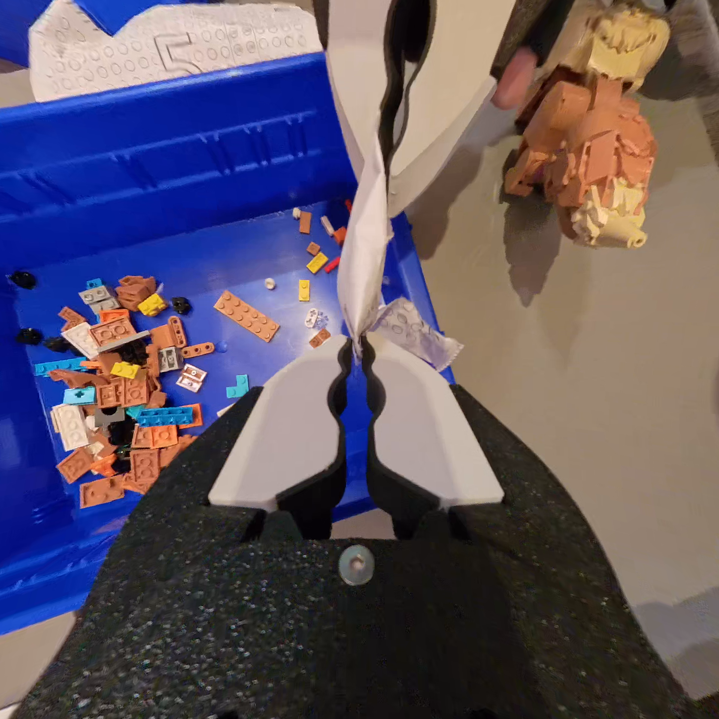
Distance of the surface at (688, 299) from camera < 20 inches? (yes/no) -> yes
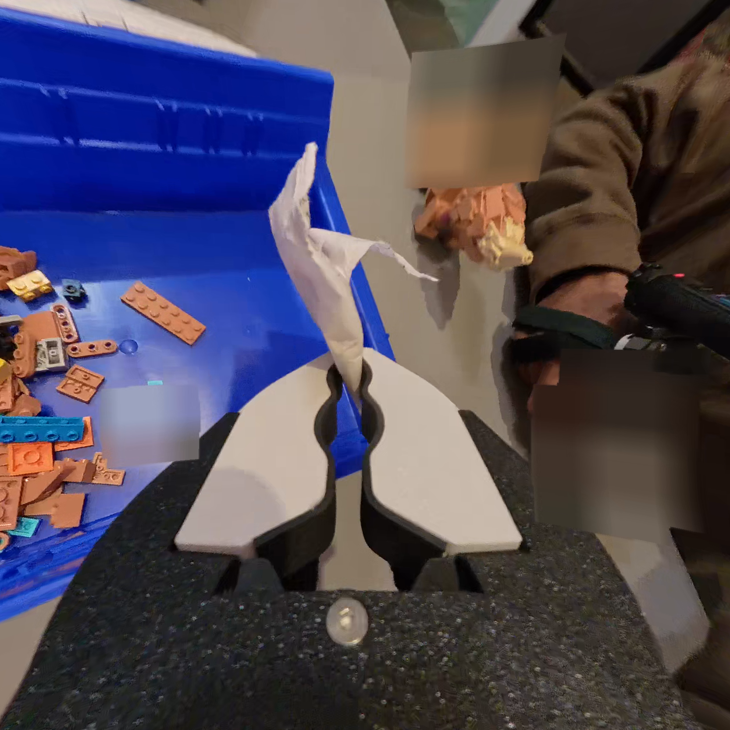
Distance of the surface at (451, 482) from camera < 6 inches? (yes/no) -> yes
